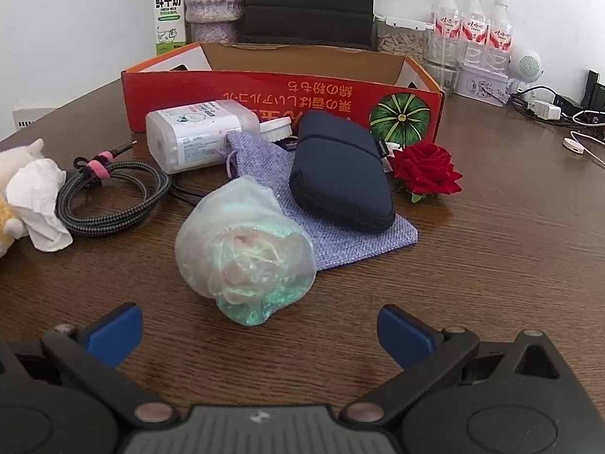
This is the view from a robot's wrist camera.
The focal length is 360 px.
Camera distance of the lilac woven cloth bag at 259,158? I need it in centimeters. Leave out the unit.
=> 27.0
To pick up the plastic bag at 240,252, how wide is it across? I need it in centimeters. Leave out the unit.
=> 5.5
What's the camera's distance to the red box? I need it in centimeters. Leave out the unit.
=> 31.3
